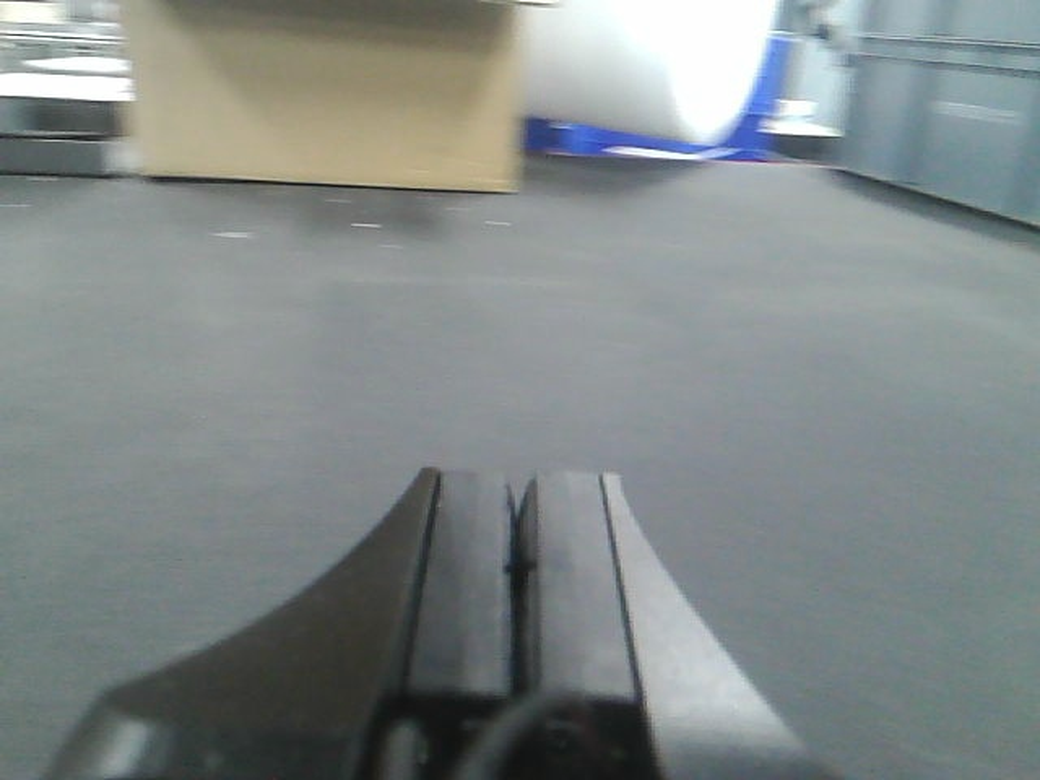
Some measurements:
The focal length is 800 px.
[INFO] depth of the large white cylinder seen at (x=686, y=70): 1118mm.
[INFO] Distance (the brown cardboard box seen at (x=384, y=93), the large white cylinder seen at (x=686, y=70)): 437mm.
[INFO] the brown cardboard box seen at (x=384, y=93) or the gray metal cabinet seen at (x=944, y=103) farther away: The gray metal cabinet.
